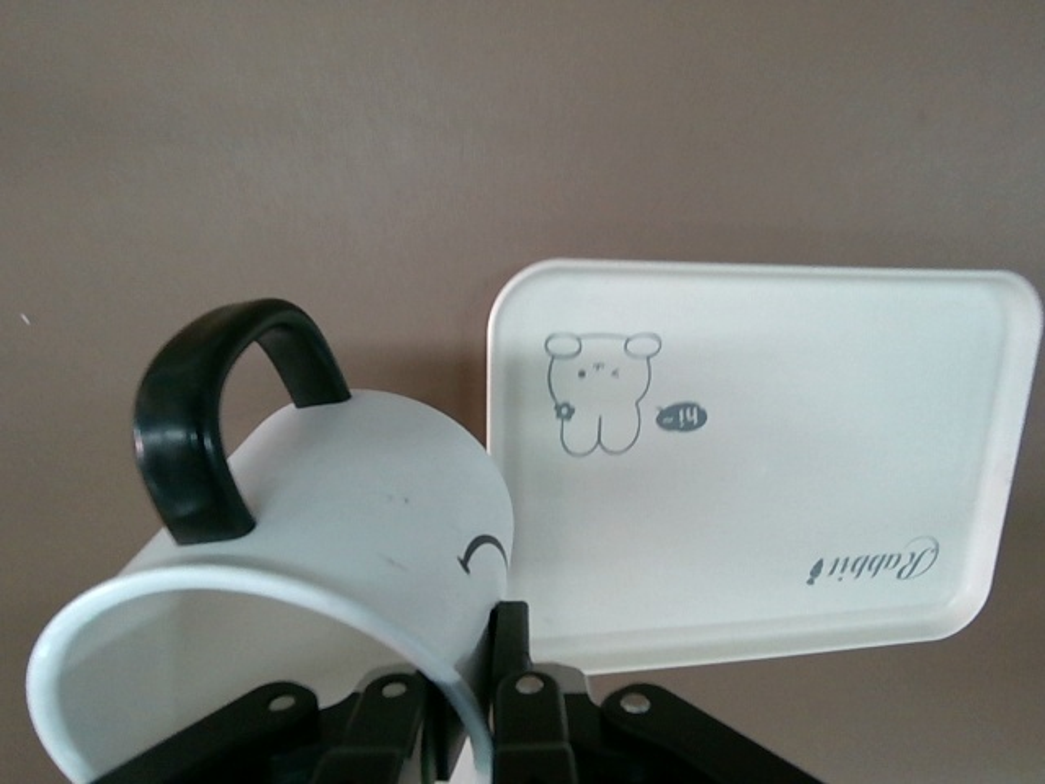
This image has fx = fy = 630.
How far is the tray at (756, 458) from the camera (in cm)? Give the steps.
Actual size ≈ 22.2 cm
Opposite edges: (756, 656), (766, 265)
Apparent size = √((766 - 756)² + (656 - 265)²) = 391 px
Depth = focal length · actual size / apparent size = 630 · 22.2 / 391 = 35.8 cm
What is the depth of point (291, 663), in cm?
18.6
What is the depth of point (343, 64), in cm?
26.9
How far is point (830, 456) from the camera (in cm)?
34.9
